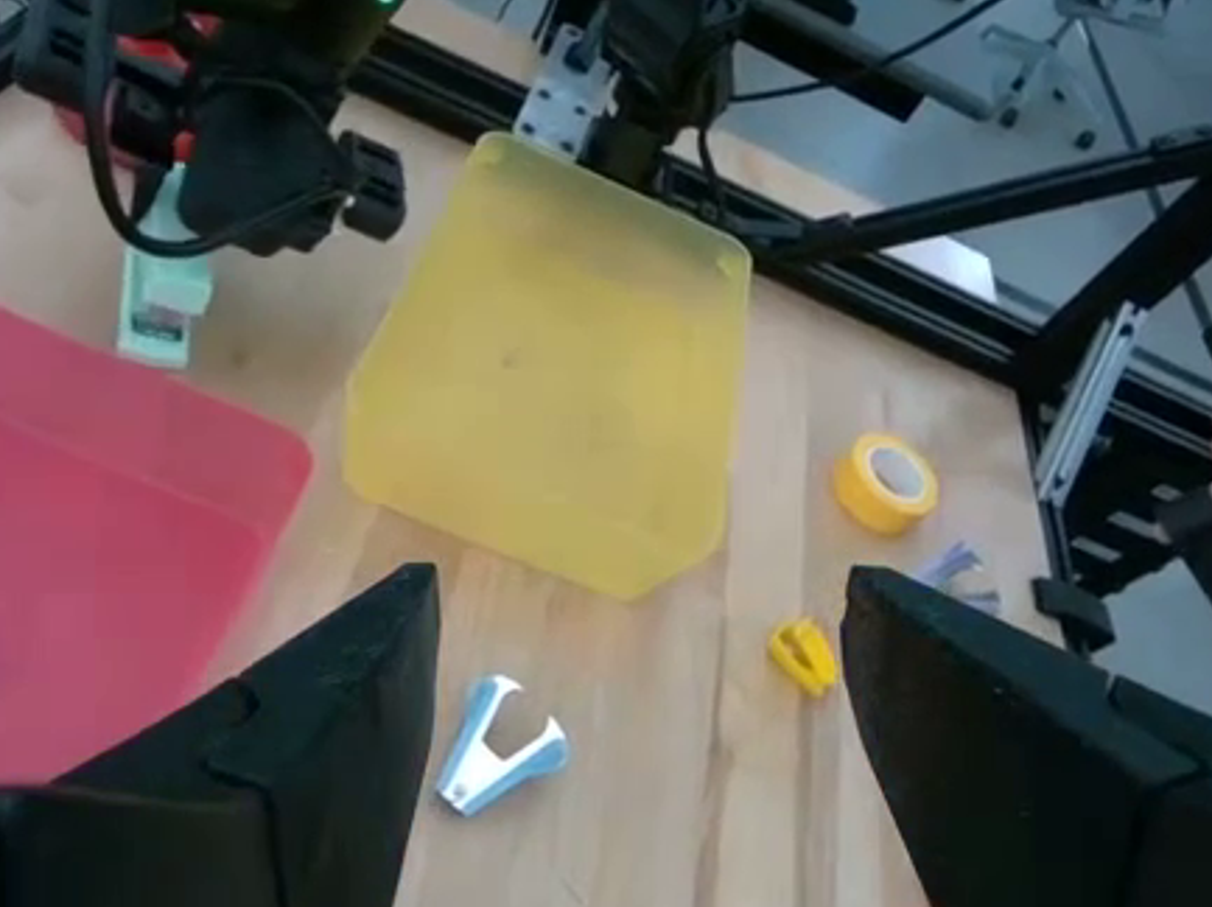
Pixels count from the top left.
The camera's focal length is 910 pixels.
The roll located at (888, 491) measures 6 centimetres across.
